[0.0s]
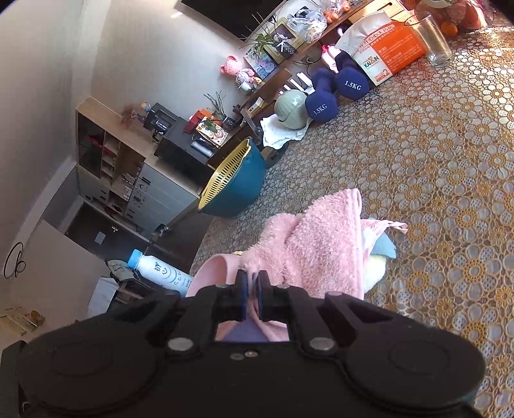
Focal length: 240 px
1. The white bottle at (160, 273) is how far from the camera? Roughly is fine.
About 0.4m.
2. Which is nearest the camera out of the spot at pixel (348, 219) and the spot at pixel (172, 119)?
The spot at pixel (348, 219) is nearer the lens.
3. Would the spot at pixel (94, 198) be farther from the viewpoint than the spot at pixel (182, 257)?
Yes
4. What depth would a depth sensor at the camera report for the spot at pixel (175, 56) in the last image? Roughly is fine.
Close to 1.8m.
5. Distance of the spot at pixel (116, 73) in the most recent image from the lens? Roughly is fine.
Maybe 2.0m.
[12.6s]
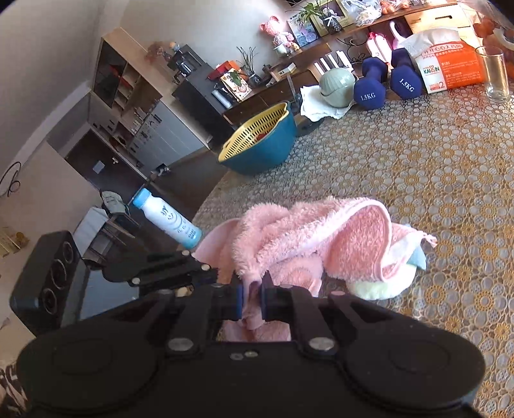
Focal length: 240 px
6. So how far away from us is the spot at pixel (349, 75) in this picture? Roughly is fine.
About 0.4m.
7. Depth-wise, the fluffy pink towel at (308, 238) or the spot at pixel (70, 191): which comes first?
Closer: the fluffy pink towel at (308, 238)
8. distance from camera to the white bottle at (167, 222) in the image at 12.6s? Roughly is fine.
I'd say 0.4m.
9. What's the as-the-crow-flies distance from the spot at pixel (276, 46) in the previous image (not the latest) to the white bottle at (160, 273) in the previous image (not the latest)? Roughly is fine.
The distance is about 1.7m.
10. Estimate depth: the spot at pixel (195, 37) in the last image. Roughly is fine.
The depth is 1.9m.
